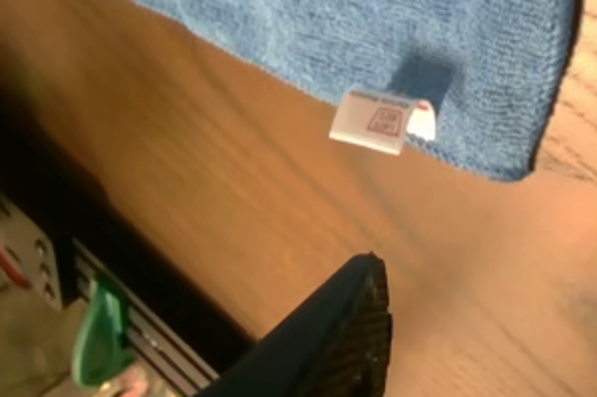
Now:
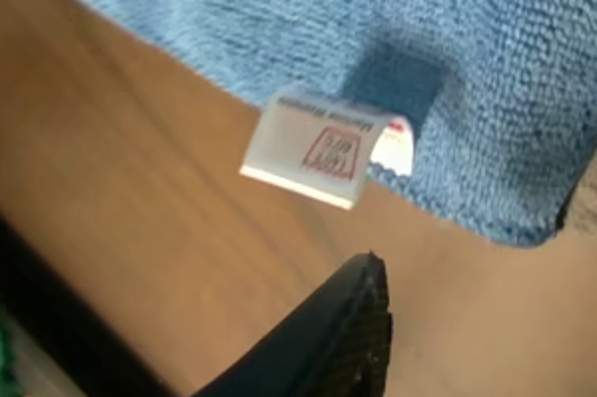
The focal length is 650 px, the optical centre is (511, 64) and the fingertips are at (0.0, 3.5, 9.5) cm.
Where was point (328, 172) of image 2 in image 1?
[382, 133]
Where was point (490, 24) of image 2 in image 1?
[478, 40]
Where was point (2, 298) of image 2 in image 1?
[120, 276]
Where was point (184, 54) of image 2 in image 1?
[276, 70]
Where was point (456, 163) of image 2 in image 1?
[463, 128]
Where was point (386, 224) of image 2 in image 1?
[420, 179]
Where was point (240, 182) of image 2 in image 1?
[316, 162]
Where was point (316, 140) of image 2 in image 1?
[374, 115]
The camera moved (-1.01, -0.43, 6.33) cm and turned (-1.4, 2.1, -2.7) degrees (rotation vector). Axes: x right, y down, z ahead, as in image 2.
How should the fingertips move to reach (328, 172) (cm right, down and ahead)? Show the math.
Match in image 1: (382, 133)
Lens distortion: small
Corrected for the turn = (382, 133) rotated by (1.4, -2.1, 2.7) degrees = (355, 111)
Disparity in y = 111 − 172 = -61 px
Pixels from centre = 111 − 64 = 47 px
Depth = (focal length × move down − pixels from centre × move ahead) / disparity = (650 × (-0.43) − 47 × 6.33) / (-61) = (-279.5 − 297.51) / (-61) = -577.01 / (-61) = 9.5 cm
Right of the camera = (x − centre x) × depth / focal length = (328 − 511) × 9.5 / 650 = -2.7 cm
Down from the camera = (y − centre y) × depth / focal length = (172 − 64) × 9.5 / 650 = 1.6 cm
Offset = (right, down, depth) − fingertips = (-2.7, 1.6, 9.5) − (0.0, 3.5, 9.5) = (-2.7, -1.9, 0.0) cm
If I closed now, would that point be between the fingertips? maybe
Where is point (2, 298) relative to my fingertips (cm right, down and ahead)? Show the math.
Match in image 1: (120, 276)
Lens distortion: small
Corrected for the turn = (120, 276) rotated by (1.4, -2.1, 2.7) degrees = (80, 244)
Disparity in x = 80 − 2 = 78 px
Pixels from centre = 80 − 511 = -431 px
Depth = (focal length × move right − pixels from centre × move ahead) / disparity = (650 × (-1.01) − (-431) × 6.33) / 78 = (-656.5 − (-2728.23)) / 78 = 2071.73 / 78 = 26.6 cm
Right of the camera ≈ -21.1 cm
Down from the camera ≈ 9.7 cm
Offset = (right, down, depth) − fingertips = (-21.1, 9.7, 26.6) − (0.0, 3.5, 9.5) = (-21.1, 6.2, 17.1) cm
If I closed now, would that point be between the fingertips? no
